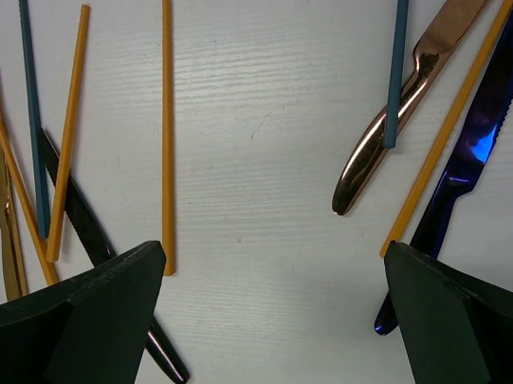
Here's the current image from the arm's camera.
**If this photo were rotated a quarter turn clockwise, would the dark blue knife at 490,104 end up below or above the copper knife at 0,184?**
below

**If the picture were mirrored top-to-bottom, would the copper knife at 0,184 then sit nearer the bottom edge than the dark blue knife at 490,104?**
no

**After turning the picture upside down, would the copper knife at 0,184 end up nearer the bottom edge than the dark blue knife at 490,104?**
no

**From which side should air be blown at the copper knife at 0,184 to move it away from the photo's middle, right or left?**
right

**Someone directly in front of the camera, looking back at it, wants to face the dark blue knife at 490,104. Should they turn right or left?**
left

